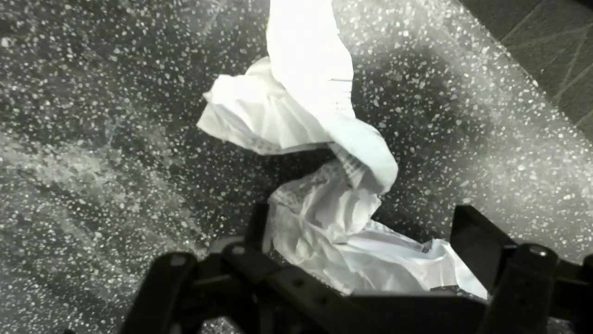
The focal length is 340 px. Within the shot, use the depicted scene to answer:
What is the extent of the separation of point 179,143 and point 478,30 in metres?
0.16

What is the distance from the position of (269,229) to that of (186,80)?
0.09m

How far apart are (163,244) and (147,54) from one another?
111 mm

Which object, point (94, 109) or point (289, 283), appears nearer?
point (289, 283)

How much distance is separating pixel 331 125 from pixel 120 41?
0.12 m

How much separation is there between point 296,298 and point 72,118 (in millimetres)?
176

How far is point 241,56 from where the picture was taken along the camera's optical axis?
175mm

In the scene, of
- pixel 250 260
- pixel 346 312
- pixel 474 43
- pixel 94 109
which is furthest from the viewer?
pixel 94 109

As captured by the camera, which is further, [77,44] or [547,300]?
[77,44]

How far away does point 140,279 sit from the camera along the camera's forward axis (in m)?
0.22

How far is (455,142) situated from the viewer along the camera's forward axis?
17.9 cm

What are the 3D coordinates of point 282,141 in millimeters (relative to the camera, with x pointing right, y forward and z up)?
(-6, 143, 12)

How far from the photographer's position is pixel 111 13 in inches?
6.85

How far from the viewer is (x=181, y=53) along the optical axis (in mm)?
177

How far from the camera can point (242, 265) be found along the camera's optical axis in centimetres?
10.7

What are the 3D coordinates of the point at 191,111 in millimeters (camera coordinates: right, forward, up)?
(-58, 185, 32)

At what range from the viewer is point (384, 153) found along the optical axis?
14.2 cm

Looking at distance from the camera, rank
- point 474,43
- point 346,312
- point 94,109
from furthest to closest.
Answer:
point 94,109 → point 474,43 → point 346,312

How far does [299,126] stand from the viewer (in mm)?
142

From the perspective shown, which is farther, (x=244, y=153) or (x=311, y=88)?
(x=244, y=153)

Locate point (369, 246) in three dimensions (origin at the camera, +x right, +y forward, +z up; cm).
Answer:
(3.5, 16.6, -3.8)

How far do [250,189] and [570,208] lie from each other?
17.5 cm

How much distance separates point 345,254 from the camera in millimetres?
159
